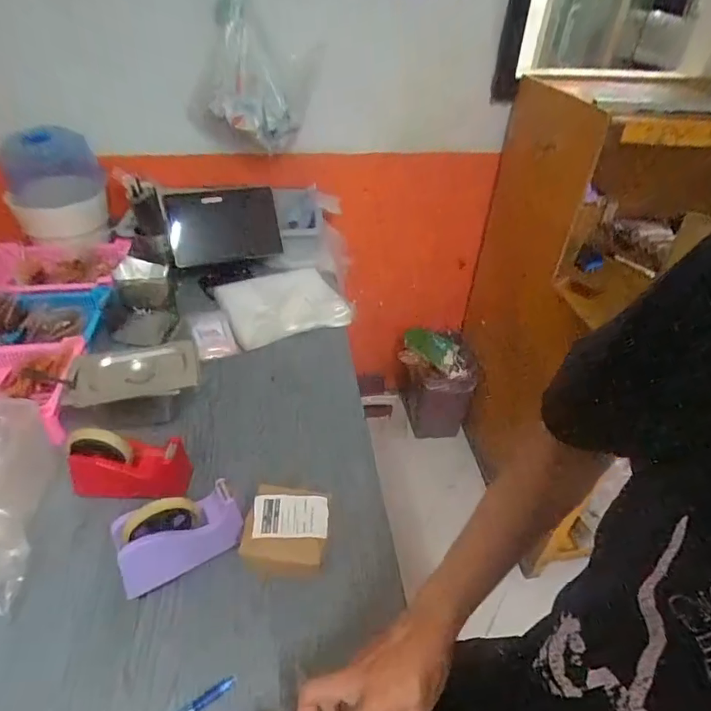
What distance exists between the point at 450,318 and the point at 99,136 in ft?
4.32

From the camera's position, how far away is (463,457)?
5.975 ft

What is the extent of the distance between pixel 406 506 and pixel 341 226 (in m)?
1.02

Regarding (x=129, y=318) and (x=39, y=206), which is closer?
(x=129, y=318)

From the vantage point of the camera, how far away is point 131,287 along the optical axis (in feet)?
3.28

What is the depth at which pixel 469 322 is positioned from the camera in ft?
5.48

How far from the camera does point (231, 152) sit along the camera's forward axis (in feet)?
4.19

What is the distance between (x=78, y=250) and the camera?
1179 mm

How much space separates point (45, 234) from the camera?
1.16 meters

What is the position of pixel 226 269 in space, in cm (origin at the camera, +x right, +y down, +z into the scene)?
(-30.1, -20.1, 111.0)

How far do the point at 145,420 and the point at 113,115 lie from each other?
76.1 cm

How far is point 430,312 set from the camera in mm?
1850

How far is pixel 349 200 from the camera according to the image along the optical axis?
1.39m

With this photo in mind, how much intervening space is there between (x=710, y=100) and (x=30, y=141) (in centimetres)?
172.0

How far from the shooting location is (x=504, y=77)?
139.7 centimetres

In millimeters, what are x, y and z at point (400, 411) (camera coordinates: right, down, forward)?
(172, 213, 1813)

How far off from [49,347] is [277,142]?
0.75m

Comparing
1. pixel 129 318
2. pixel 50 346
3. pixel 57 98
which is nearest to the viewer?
pixel 50 346

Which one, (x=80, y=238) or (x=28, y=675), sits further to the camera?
(x=80, y=238)

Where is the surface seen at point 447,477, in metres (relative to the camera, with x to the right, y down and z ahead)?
(0.346, 0.459, 1.796)

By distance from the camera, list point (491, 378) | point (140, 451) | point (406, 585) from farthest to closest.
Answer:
1. point (491, 378)
2. point (406, 585)
3. point (140, 451)

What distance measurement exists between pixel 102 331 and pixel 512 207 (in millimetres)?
1243

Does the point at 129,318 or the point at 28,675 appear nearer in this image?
the point at 28,675
